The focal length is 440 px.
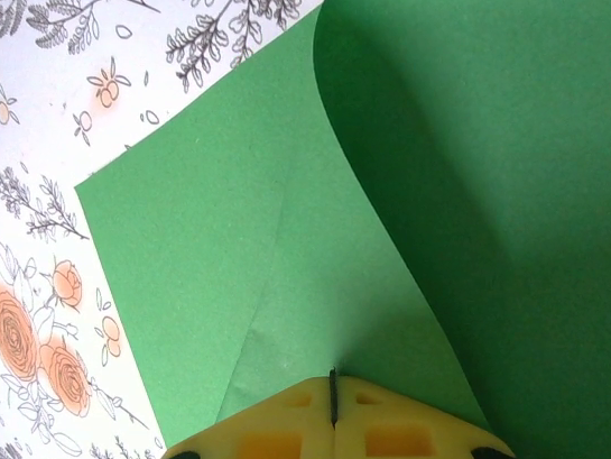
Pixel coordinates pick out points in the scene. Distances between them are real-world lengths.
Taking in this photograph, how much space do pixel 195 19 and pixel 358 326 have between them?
3.03 inches

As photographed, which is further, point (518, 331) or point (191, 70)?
point (191, 70)

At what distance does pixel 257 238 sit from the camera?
0.323 ft

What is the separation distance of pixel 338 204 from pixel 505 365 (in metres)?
0.041

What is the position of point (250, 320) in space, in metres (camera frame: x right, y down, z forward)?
(-0.013, 0.021, 0.104)

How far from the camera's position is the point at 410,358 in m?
0.080

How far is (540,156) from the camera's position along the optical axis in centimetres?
6.4

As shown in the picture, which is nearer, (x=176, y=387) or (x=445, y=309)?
(x=445, y=309)

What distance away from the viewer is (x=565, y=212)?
0.063 metres

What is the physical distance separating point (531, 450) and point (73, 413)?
0.532 feet

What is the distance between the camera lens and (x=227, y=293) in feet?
0.351

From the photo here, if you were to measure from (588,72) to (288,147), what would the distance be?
2.08 inches

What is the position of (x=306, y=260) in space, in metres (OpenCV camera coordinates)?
(0.000, 0.006, 0.090)

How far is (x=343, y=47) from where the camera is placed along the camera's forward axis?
7.7 centimetres

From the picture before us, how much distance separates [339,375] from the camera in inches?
3.57

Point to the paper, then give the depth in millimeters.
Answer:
(192,233), 112 millimeters

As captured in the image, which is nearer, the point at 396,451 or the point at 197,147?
the point at 396,451

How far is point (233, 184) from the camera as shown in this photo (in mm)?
100
